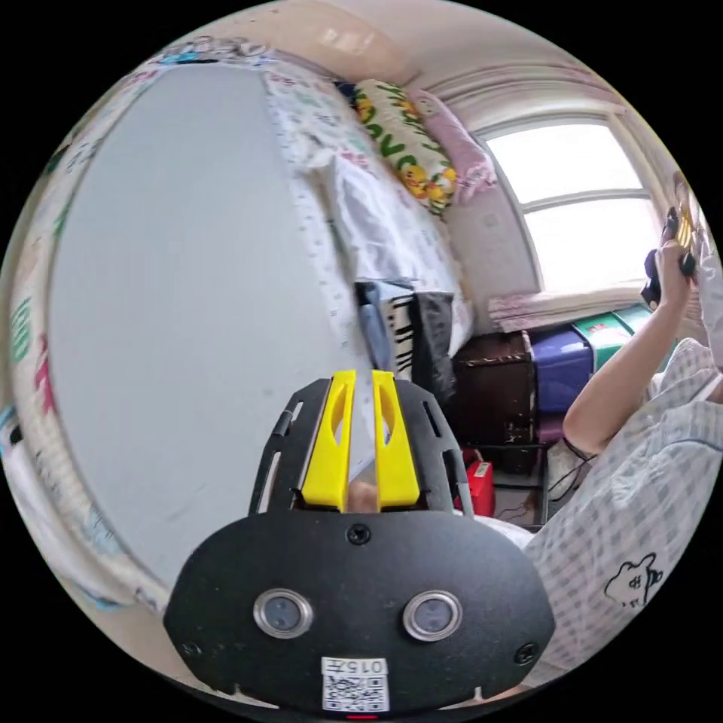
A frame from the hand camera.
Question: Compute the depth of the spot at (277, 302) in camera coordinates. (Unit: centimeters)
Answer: 36.8

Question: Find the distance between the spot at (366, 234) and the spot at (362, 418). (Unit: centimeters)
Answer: 52.3

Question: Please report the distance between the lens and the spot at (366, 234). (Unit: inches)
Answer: 22.0

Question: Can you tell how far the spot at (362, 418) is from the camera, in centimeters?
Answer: 50.4

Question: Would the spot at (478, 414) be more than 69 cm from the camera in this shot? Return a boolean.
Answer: true

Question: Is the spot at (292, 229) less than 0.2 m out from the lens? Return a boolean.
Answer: false

